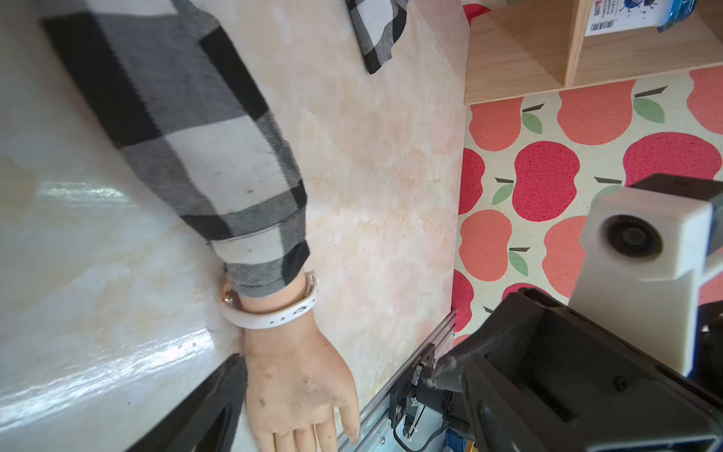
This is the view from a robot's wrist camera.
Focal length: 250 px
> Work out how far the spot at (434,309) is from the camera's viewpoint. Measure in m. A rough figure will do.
0.60 m.
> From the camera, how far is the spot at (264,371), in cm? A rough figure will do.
19 cm.
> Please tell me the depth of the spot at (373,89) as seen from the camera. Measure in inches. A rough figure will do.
12 in.
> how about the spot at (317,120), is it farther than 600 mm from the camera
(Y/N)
N.
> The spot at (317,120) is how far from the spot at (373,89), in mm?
111 mm.
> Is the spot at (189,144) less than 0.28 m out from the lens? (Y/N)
Y.
